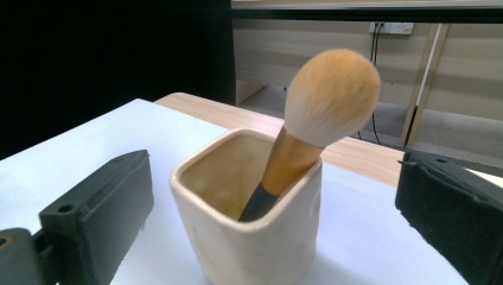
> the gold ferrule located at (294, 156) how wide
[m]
approximately 0.023 m
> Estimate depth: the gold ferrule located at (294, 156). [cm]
approximately 15.4 cm
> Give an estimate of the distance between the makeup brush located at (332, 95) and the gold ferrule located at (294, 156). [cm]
approximately 4.4 cm
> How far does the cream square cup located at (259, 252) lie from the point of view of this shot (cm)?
approximately 13.7 cm
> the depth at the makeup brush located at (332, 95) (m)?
approximately 0.128 m
